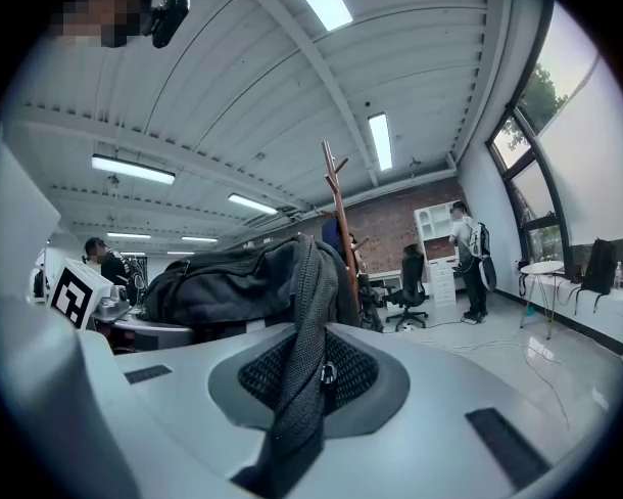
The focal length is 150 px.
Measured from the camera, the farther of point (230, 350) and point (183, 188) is point (183, 188).
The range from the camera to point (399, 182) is 9.2 ft.
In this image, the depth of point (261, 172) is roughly 8.3 ft.
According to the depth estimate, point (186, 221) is 12.2 ft from the camera.
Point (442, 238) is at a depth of 8.7 ft.
